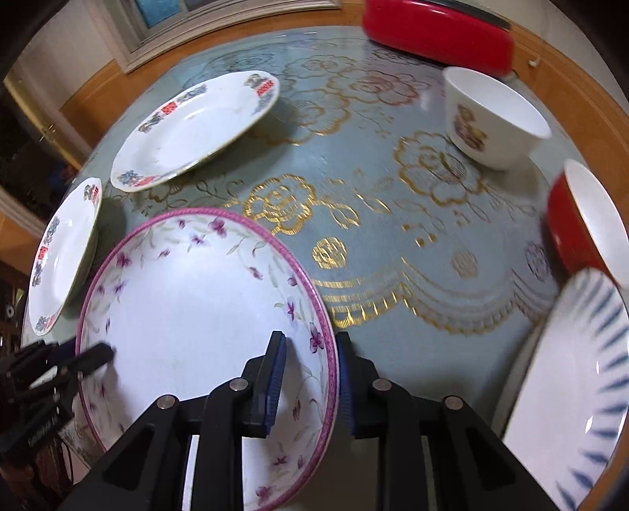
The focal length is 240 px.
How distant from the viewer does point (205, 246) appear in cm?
16.0

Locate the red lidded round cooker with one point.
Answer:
(436, 29)

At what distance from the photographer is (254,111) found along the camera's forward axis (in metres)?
0.197

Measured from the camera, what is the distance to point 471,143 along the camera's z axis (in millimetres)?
169

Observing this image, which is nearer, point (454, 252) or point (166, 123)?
point (454, 252)

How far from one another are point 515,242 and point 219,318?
0.804ft

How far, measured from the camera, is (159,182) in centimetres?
16.5

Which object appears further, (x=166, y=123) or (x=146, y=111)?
(x=146, y=111)

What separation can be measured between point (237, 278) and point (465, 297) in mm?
156

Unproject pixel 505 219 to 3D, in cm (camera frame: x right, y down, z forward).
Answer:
(17.9, -5.0, 16.2)

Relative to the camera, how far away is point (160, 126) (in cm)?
23.2

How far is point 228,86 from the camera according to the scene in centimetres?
23.5

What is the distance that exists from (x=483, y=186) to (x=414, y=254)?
0.385ft

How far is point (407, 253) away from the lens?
0.161 m

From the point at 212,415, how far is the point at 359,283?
12.0 centimetres

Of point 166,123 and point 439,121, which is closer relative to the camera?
point 439,121

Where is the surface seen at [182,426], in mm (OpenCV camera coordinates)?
(-42, 51, 61)

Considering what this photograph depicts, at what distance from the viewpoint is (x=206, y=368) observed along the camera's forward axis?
137 millimetres

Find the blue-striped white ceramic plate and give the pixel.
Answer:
[581, 397]
